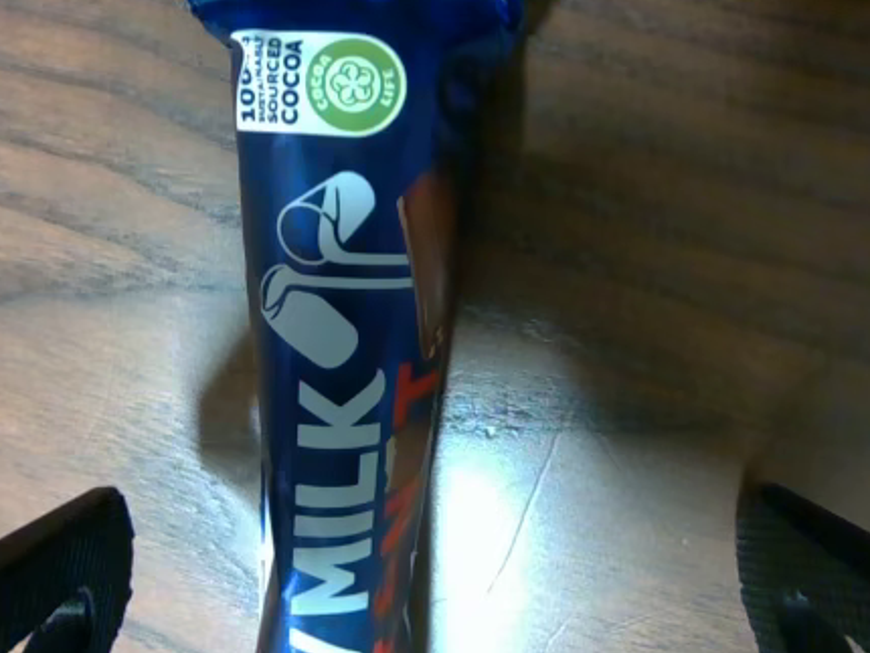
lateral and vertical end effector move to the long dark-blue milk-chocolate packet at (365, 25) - Left 0.6cm, then up 6.9cm
